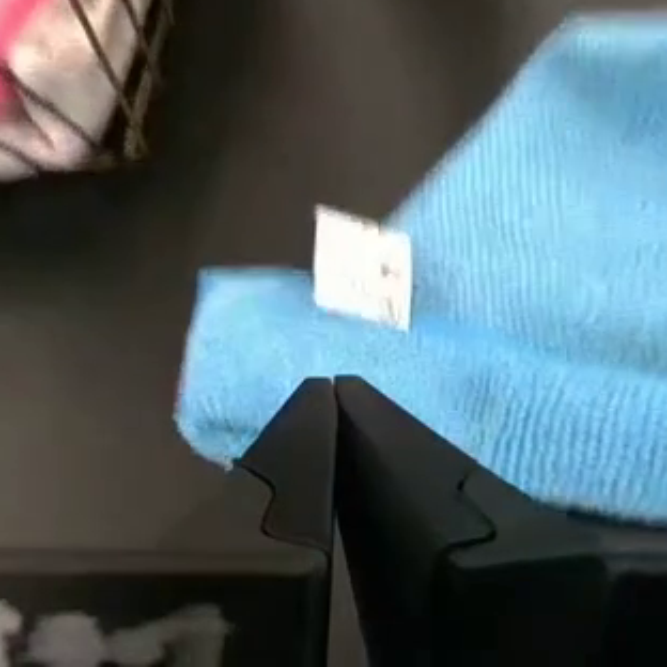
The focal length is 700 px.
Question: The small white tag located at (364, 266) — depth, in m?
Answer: 0.151 m

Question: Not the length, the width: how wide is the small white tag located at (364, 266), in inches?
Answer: 0.8 in

